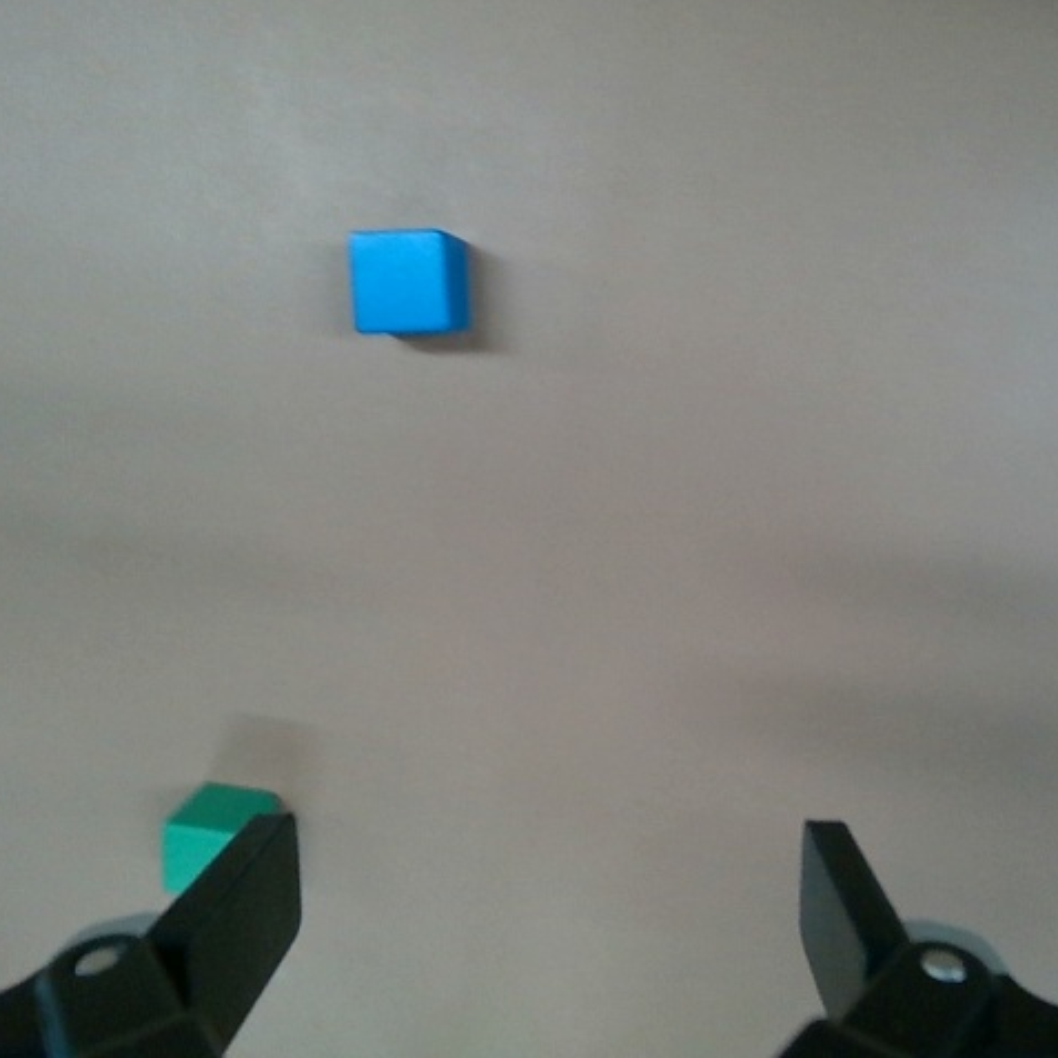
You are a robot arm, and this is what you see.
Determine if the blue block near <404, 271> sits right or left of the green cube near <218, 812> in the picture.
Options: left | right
right
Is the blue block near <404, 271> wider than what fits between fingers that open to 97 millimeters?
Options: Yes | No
No
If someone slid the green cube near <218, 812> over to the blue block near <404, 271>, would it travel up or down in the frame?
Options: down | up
up
